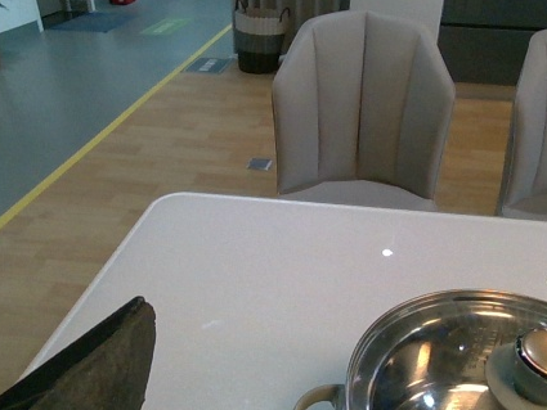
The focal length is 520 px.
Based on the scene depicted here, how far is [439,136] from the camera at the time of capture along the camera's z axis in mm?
1323

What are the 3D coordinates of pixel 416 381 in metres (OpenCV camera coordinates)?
(0.115, 0.142, 0.402)

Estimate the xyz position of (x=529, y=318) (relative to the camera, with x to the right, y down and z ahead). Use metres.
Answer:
(0.207, 0.092, 0.397)

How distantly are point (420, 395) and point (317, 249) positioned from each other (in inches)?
13.52

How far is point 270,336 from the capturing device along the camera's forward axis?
0.59m

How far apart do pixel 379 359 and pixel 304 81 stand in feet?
3.62

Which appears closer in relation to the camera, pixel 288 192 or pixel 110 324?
pixel 110 324

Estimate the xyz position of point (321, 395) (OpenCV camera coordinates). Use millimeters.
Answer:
(34, 137, 364)

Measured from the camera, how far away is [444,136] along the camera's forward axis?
132.6cm

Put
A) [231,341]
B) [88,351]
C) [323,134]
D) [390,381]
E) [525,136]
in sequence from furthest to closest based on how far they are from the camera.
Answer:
[323,134] → [525,136] → [231,341] → [390,381] → [88,351]

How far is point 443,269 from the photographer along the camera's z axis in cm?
68.7

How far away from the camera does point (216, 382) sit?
53.1cm

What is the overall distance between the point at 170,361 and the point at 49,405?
51.5 centimetres

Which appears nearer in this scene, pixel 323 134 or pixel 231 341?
pixel 231 341

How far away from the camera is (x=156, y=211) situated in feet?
2.73

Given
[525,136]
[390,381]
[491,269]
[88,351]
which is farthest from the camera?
[525,136]

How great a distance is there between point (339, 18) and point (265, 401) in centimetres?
113.3

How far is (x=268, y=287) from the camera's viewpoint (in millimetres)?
667

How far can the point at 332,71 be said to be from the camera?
1399 mm

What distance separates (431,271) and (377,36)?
0.87 m

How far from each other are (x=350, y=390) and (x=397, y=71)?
116.8cm

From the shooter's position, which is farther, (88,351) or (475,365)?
(475,365)

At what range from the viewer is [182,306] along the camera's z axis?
64.1 cm
